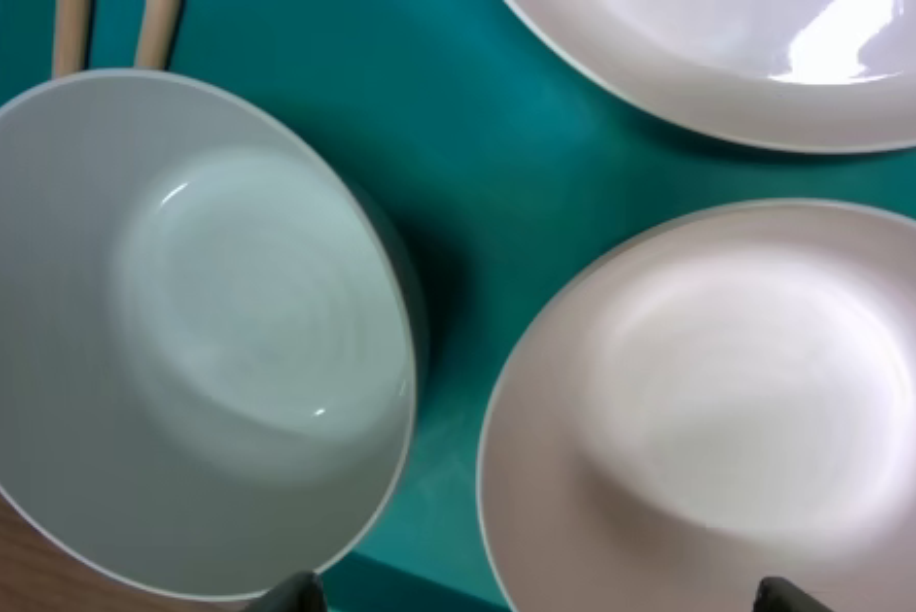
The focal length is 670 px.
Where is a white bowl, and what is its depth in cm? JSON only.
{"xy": [167, 328], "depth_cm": 19.5}
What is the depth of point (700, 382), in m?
0.169
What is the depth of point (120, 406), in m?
0.192
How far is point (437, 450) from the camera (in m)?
0.195
